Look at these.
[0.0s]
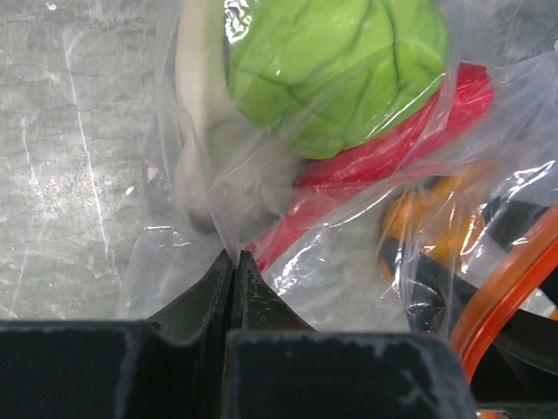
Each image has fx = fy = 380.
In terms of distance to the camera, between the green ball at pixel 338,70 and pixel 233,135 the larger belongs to pixel 233,135.
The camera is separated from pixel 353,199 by 186 mm.
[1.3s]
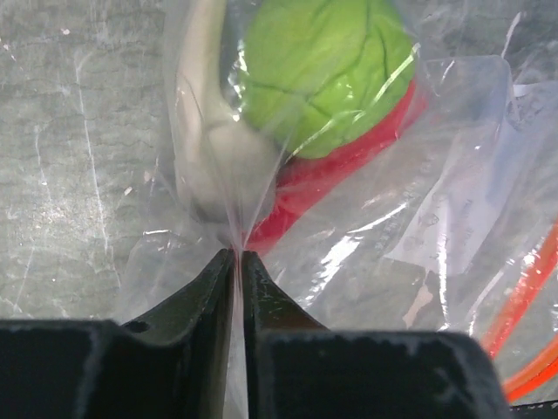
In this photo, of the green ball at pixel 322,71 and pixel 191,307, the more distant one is the green ball at pixel 322,71.
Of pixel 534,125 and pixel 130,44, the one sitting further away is pixel 534,125.
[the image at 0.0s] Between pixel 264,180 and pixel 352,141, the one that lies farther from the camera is pixel 264,180.
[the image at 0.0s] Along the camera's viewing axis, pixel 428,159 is 181 mm out.
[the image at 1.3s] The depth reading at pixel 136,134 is 178 mm.
